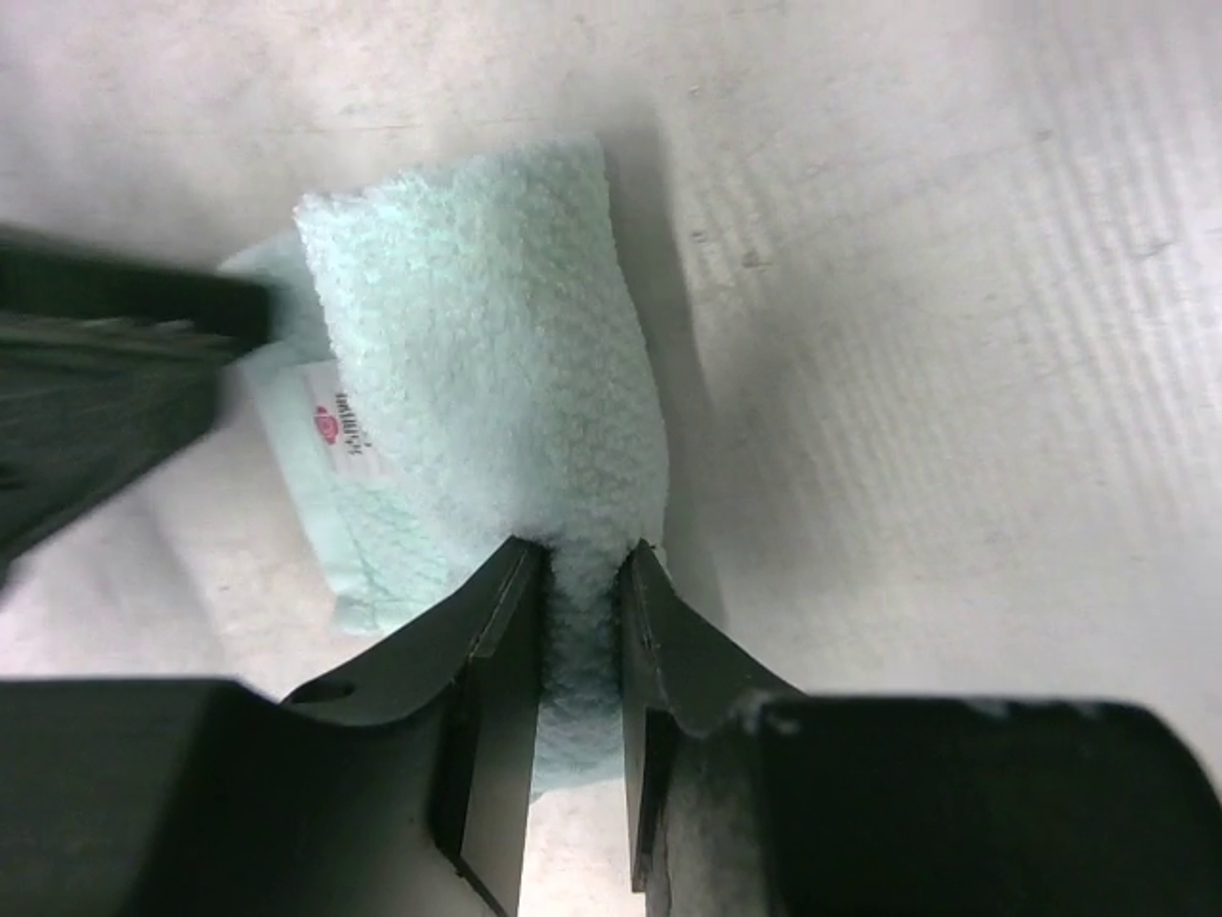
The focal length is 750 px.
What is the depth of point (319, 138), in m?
0.17
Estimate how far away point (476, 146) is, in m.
0.16
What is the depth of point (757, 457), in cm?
15.6
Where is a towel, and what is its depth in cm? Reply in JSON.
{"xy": [485, 335], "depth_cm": 13.6}
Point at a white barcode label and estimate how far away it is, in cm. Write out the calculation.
Location: (354, 459)
Endpoints: (308, 366), (368, 481)
Size in pixels = sqrt((368 - 308)**2 + (481 - 366)**2) = 130 px
True size ~ 3.1 cm
Depth = focal length * true size / size in pixels = 750 * 3.1 / 130 = 17.9 cm
